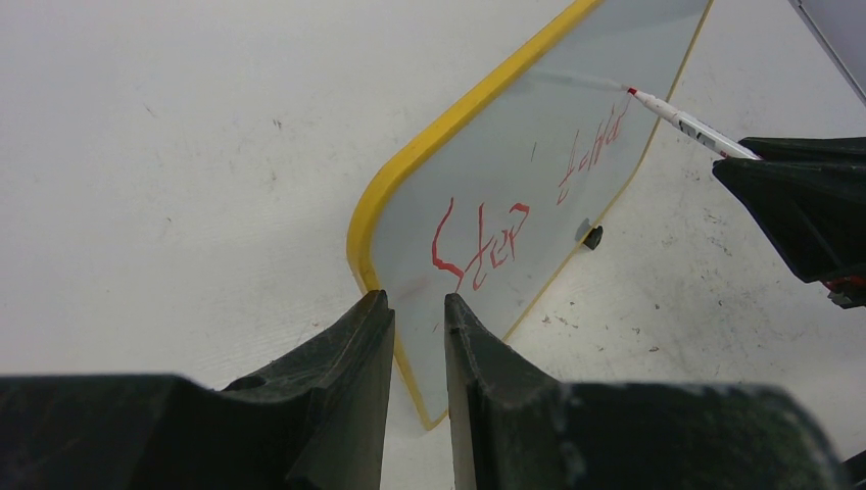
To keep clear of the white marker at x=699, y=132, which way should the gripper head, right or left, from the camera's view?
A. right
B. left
B
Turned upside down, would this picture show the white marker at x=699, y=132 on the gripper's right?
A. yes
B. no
B
